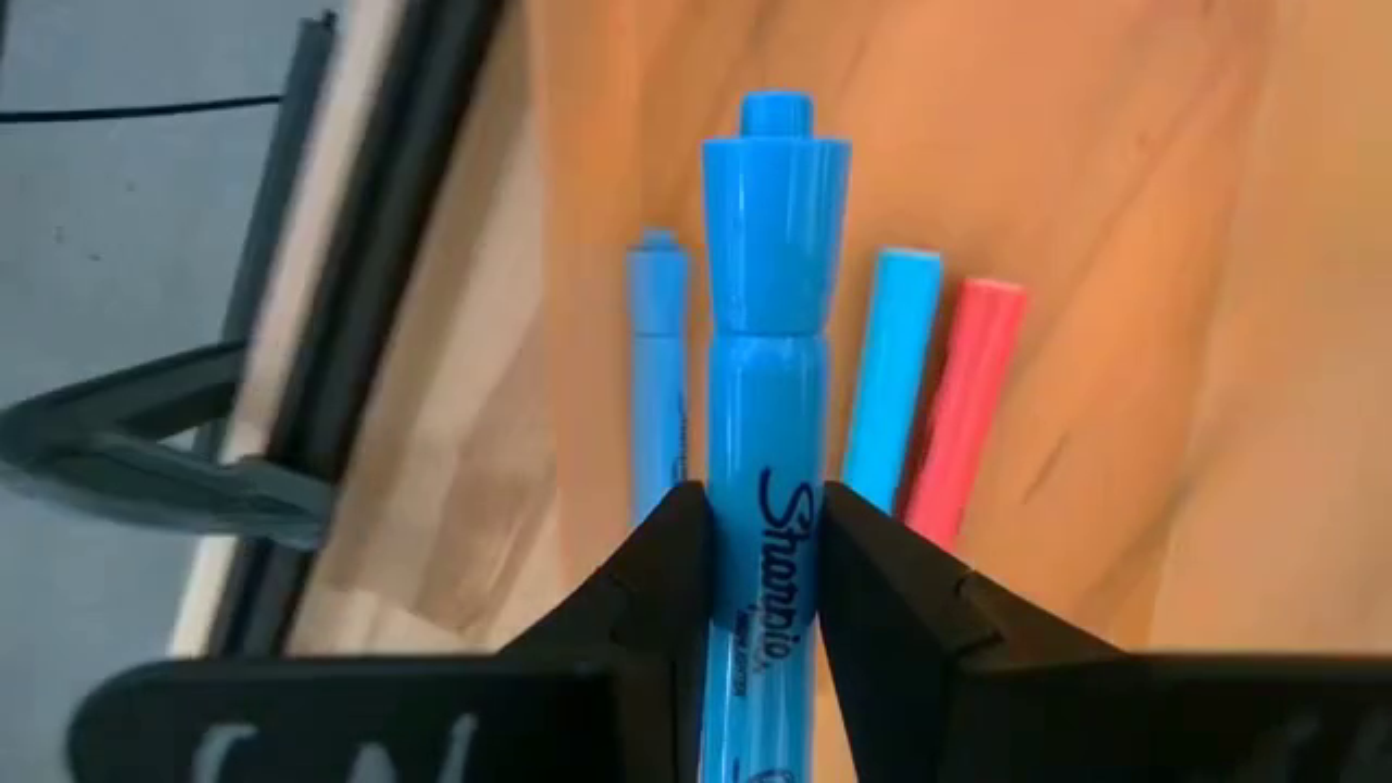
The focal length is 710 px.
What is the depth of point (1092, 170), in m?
0.19
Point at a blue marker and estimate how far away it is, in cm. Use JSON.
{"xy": [775, 170], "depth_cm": 8.4}
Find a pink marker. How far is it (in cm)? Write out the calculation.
Position in the image: (988, 318)
Edges: (934, 404), (990, 420)
Apparent size = sqrt((990 - 934)^2 + (420 - 404)^2) = 58 px
True size: about 1.6 cm
Depth = focal length * true size / apparent size = 710 * 1.6 / 58 = 19.6 cm
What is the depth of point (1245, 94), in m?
0.19
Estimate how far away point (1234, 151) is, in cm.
19.0
